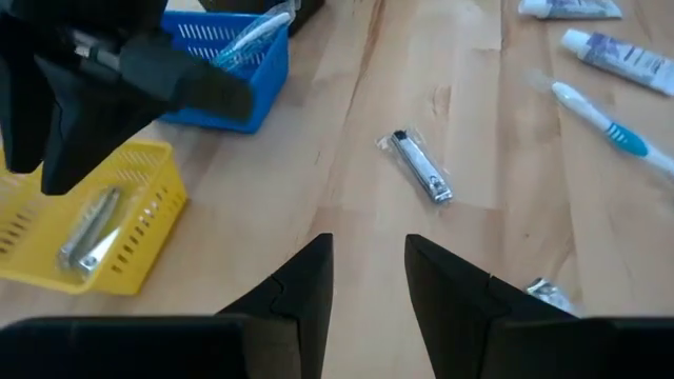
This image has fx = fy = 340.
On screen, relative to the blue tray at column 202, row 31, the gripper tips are lower.
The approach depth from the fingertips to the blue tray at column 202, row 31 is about 30 centimetres.
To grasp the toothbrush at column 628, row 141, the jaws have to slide right.
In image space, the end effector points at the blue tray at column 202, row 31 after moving up.
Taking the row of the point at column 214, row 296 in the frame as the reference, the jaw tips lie above it.
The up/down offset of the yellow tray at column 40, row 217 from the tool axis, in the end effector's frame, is 7 centimetres down.
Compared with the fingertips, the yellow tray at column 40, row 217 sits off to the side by 27 centimetres left.
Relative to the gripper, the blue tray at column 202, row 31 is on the left.
